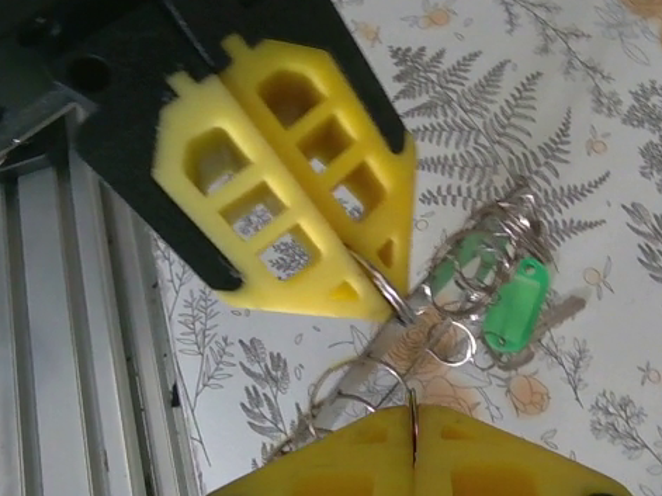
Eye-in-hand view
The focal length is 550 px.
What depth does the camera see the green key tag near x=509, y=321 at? Approximately 10.0 inches
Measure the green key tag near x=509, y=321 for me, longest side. Approximately 1.8 inches
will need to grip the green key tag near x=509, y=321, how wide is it Approximately 0.8 inches
